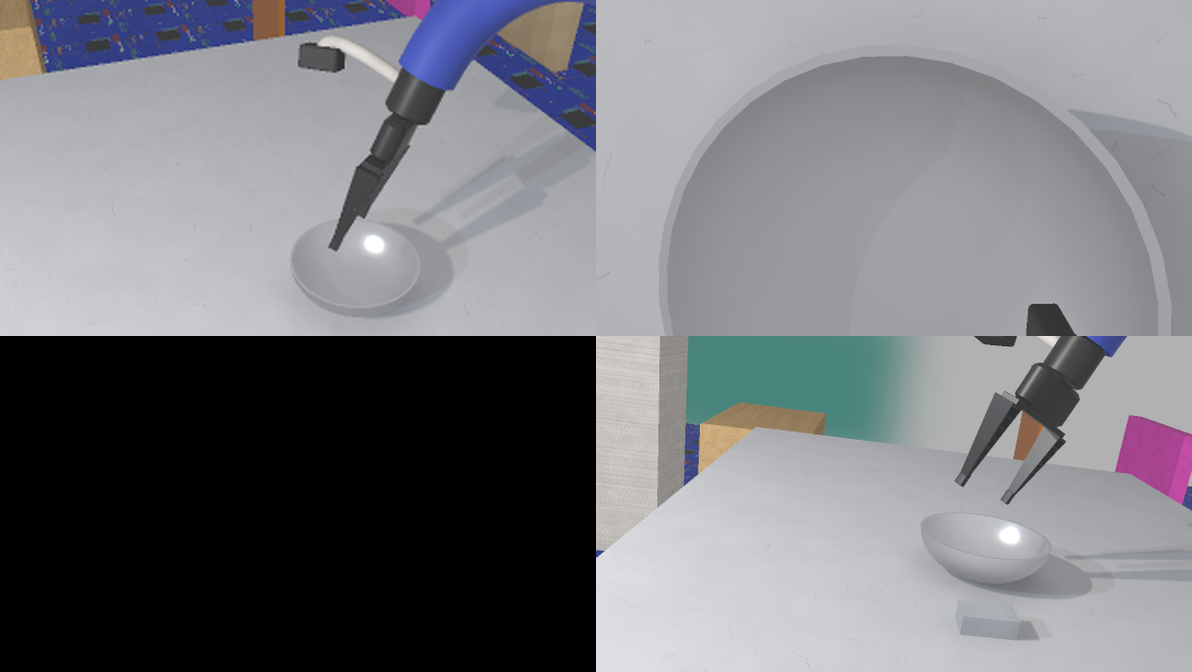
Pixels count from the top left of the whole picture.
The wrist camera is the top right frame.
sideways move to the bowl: right by 32 mm
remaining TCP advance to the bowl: 79 mm
